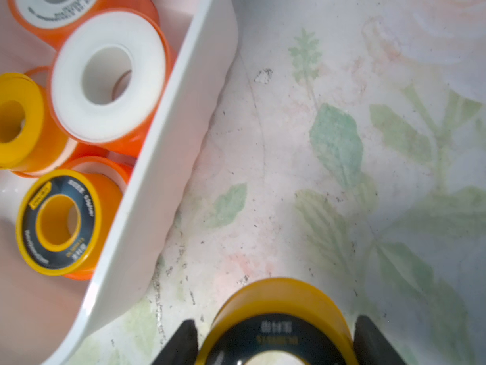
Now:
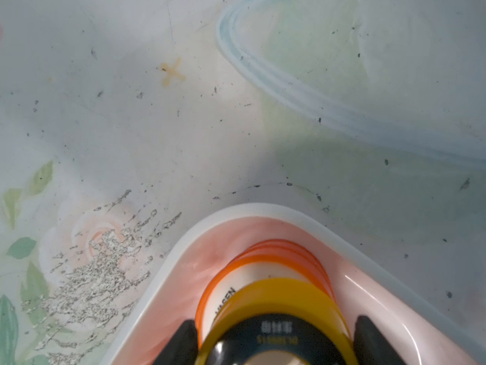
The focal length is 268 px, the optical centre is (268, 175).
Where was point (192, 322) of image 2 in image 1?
on the gripper
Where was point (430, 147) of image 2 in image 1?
out of view
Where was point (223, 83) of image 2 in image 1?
out of view
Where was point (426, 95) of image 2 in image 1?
out of view
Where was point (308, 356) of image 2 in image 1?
on the gripper
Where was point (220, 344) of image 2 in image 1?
moved
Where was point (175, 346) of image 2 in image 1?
on the gripper
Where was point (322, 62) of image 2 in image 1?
out of view
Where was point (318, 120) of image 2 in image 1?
out of view
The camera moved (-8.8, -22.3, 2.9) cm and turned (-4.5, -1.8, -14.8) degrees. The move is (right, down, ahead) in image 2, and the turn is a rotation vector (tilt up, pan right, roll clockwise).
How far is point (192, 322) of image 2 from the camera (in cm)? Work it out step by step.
Same point in image 1: it moves with the camera, so can't triangulate
Estimated depth ≈ 9.3 cm
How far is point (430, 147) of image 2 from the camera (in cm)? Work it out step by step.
Same point in image 1: out of view, so can't triangulate
Estimated depth ≈ 17.4 cm
